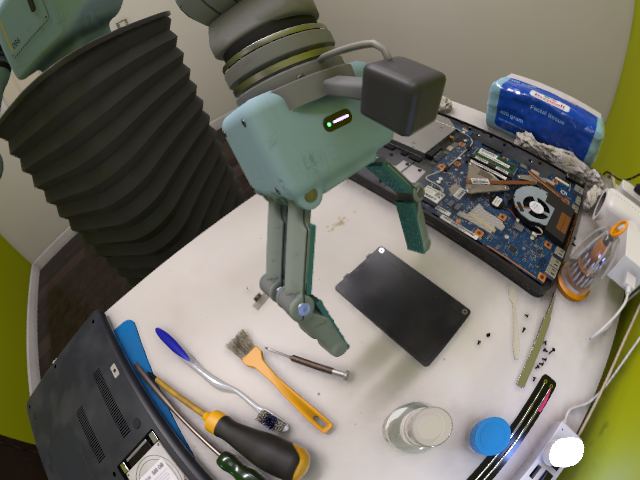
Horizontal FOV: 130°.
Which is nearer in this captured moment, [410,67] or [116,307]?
[410,67]

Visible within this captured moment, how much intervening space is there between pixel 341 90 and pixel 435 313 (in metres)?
0.23

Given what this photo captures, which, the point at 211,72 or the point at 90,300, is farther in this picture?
the point at 211,72

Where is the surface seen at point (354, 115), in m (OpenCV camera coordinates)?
(0.018, -0.065, 0.137)

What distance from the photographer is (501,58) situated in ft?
3.68

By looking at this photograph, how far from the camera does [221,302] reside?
31.1 centimetres

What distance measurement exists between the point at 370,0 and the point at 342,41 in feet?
1.64

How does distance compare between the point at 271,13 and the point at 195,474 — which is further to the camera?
the point at 195,474

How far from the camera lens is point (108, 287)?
1.36m

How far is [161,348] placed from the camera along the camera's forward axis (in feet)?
0.93

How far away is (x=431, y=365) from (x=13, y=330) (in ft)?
7.56

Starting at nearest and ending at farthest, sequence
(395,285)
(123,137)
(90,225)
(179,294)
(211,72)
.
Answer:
(395,285) → (179,294) → (123,137) → (90,225) → (211,72)

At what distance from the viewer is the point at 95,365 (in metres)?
0.26

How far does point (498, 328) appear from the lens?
235mm

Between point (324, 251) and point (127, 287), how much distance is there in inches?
59.73

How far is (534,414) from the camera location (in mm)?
169

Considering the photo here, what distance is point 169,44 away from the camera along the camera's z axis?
0.43 metres

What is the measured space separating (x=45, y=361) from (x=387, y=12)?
324.2 cm

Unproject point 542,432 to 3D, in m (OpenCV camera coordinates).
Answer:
(0.205, 0.178, 0.158)

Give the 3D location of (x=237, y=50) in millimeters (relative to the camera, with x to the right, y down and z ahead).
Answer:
(-40, -92, 111)

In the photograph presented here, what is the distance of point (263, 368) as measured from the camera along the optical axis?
0.25 meters

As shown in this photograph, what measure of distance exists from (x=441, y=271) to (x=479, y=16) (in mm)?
1652

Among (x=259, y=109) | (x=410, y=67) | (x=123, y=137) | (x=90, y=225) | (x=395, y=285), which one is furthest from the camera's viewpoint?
(x=90, y=225)
